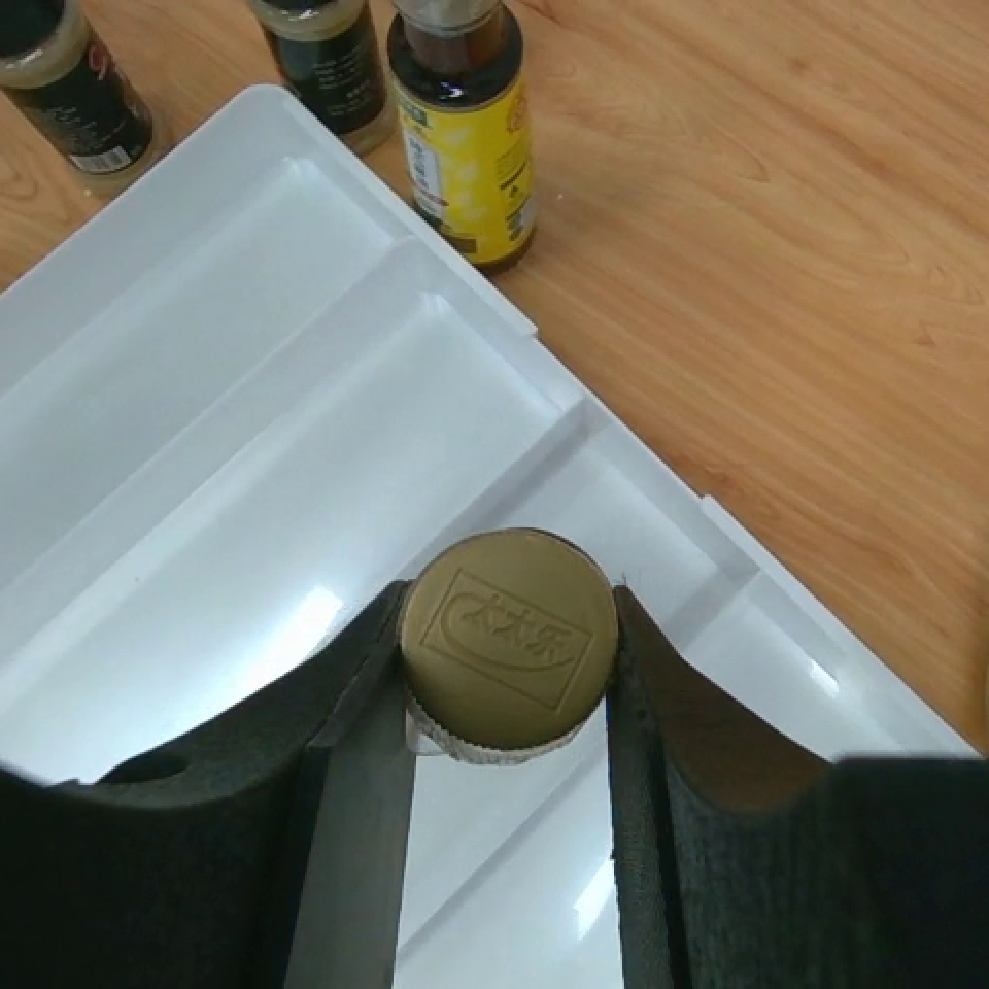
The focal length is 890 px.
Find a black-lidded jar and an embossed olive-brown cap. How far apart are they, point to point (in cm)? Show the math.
Black-lidded jar: pixel (25, 40), depth ~ 25.9 cm
Embossed olive-brown cap: pixel (509, 608), depth ~ 11.4 cm
Difference across the image ~ 21.0 cm
Depth difference = 25.9 - 11.4 = 14.5 cm
Distance = sqrt(difference across the image**2 + depth difference**2) = sqrt(21.0**2 + 14.5**2) = 25.5 cm
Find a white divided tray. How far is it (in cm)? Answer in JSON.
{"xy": [250, 402], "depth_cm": 30.7}
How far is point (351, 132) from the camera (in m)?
0.33
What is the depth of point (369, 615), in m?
0.13
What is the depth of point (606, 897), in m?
0.29
